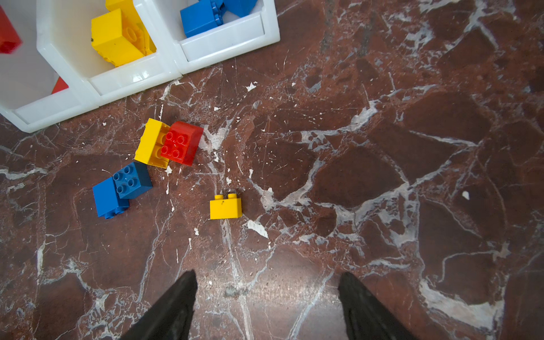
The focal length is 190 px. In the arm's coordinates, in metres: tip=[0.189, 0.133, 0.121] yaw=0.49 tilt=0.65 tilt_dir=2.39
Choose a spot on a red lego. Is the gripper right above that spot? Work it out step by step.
Red lego: at (180, 146)
Spot straight below the gripper: (289, 237)
Gap right in the image ≈ -0.122 m
Gap up in the image ≈ 0.094 m
Image right, in the arm's axes = (cos(yaw), sin(yaw)) = (cos(0.49), sin(0.49)) = (0.882, 0.471)
Image up, in the arm's axes = (-sin(yaw), cos(yaw)) = (-0.471, 0.882)
Move = gap right × image right + gap up × image up = -0.122 × (0.882, 0.471) + 0.094 × (-0.471, 0.882) = (-0.152, 0.025) m
Target = tip + move = (0.189, 0.133) + (-0.152, 0.025) = (0.037, 0.158) m
Length of the move = √((-0.152)² + 0.025²) = 0.154 m
Lined up (within 0.02 m)? 0.154 ≥ 0.02, so no
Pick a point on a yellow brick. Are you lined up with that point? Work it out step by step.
Yellow brick: at (118, 43)
Spot straight below the gripper: (289, 237)
Gap right in the image ≈ -0.173 m
Gap up in the image ≈ 0.193 m
Image right, in the arm's axes = (cos(yaw), sin(yaw)) = (cos(0.49), sin(0.49)) = (0.882, 0.471)
Image up, in the arm's axes = (-sin(yaw), cos(yaw)) = (-0.471, 0.882)
Move = gap right × image right + gap up × image up = -0.173 × (0.882, 0.471) + 0.193 × (-0.471, 0.882) = (-0.243, 0.089) m
Target = tip + move = (0.189, 0.133) + (-0.243, 0.089) = (-0.054, 0.222) m
Length of the move = √((-0.243)² + 0.089²) = 0.259 m
Lined up (within 0.02 m)? 0.259 ≥ 0.02, so no
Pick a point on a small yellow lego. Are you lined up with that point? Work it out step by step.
Small yellow lego: at (223, 208)
Spot straight below the gripper: (289, 237)
Gap right in the image ≈ -0.069 m
Gap up in the image ≈ 0.029 m
Image right, in the arm's axes = (cos(yaw), sin(yaw)) = (cos(0.49), sin(0.49)) = (0.882, 0.471)
Image up, in the arm's axes = (-sin(yaw), cos(yaw)) = (-0.471, 0.882)
Move = gap right × image right + gap up × image up = -0.069 × (0.882, 0.471) + 0.029 × (-0.471, 0.882) = (-0.075, -0.007) m
Target = tip + move = (0.189, 0.133) + (-0.075, -0.007) = (0.114, 0.126) m
Length of the move = √((-0.075)² + (-0.007)²) = 0.075 m
Lined up (within 0.02 m)? 0.075 ≥ 0.02, so no
